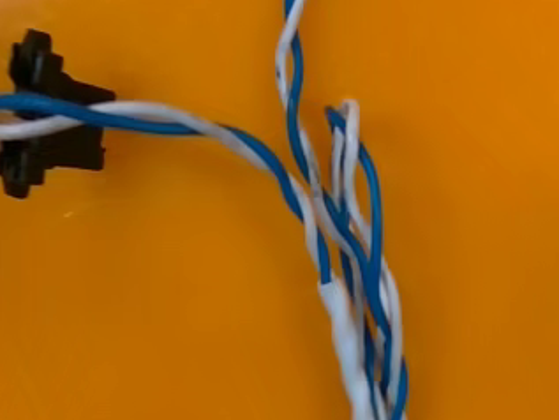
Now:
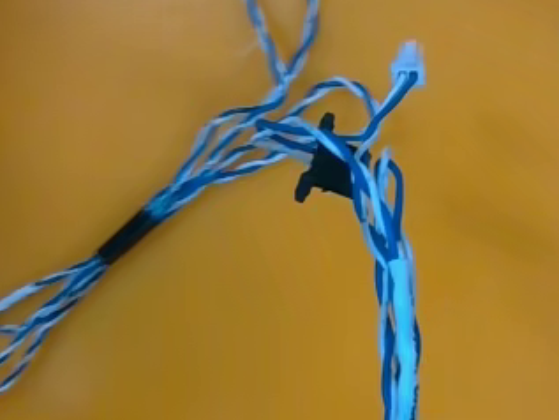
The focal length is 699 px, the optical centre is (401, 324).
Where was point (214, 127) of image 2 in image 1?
out of view
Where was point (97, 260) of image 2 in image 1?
out of view
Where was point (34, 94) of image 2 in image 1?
out of view
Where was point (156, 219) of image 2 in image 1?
out of view
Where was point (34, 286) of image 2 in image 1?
out of view
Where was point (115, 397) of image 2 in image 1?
out of view
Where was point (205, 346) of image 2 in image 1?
out of view
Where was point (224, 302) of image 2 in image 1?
out of view
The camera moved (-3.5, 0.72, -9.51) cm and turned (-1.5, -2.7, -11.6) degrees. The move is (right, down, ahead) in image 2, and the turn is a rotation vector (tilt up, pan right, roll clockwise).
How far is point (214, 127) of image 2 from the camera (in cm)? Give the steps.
Match in image 1: out of view, so can't triangulate
Depth by eye ≈ 16.9 cm
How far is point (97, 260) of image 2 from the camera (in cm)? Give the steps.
Match in image 1: out of view, so can't triangulate
Depth by eye ≈ 18.1 cm
